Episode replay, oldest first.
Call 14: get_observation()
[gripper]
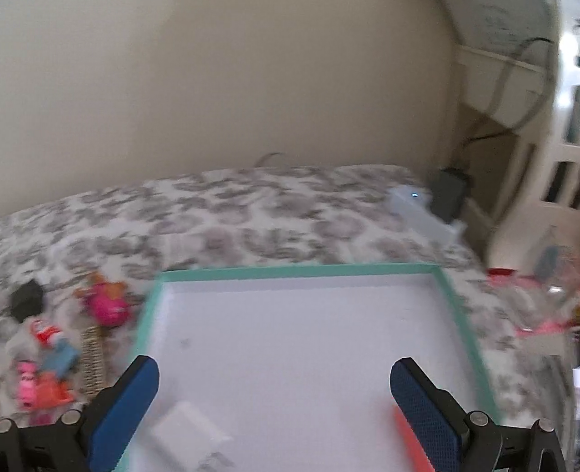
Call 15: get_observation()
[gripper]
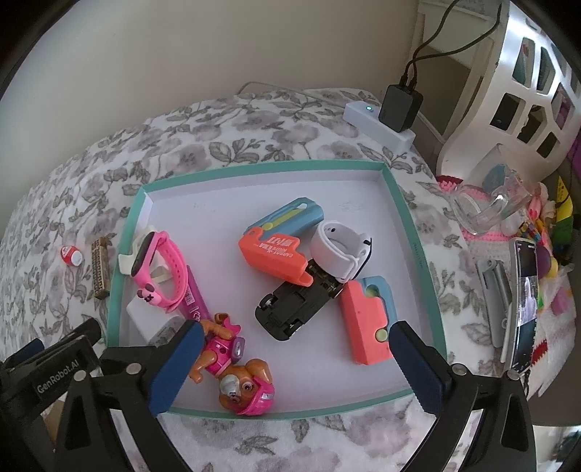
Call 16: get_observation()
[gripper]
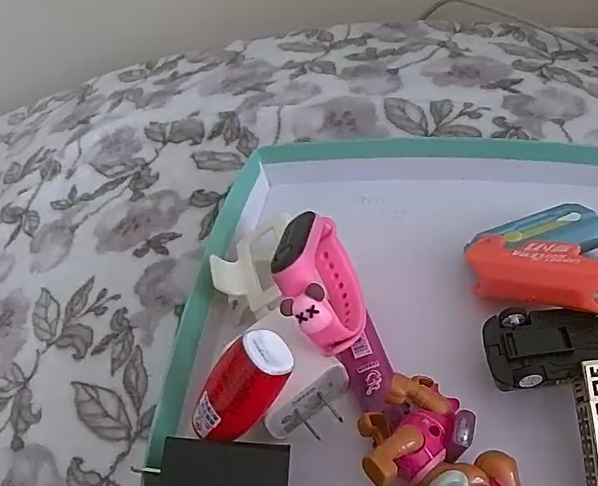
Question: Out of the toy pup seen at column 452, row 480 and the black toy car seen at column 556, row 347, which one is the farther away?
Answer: The black toy car

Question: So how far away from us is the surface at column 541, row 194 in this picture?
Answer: Approximately 27.6 centimetres

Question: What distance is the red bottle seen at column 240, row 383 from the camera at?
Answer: Approximately 17.6 centimetres

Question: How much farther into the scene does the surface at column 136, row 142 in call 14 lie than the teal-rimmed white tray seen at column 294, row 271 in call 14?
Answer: Approximately 18.7 centimetres

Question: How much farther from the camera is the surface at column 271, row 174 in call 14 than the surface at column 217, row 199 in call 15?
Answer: 23.5 centimetres

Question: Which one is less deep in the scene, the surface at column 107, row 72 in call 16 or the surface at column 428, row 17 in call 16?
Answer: The surface at column 428, row 17 in call 16

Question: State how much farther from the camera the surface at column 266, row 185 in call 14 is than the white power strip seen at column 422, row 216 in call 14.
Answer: Approximately 8.4 centimetres

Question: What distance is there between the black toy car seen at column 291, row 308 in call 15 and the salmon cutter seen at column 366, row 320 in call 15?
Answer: Approximately 6.0 centimetres

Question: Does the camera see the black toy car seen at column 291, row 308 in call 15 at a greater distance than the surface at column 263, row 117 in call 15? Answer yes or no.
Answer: No

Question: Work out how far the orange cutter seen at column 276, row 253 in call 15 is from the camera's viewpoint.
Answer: Approximately 16.4 centimetres

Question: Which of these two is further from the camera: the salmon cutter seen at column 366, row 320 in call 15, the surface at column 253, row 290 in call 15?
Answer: The surface at column 253, row 290 in call 15

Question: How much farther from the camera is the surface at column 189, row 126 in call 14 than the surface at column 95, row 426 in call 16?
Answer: 21.3 centimetres

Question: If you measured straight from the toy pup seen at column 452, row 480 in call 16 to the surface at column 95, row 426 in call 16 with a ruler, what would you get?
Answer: Approximately 19.5 centimetres

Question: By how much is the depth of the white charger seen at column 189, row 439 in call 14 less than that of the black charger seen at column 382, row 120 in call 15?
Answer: 12.6 centimetres

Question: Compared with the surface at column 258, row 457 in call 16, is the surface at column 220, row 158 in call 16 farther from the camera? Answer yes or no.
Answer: Yes

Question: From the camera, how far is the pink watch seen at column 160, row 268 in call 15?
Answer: Approximately 17.5 centimetres

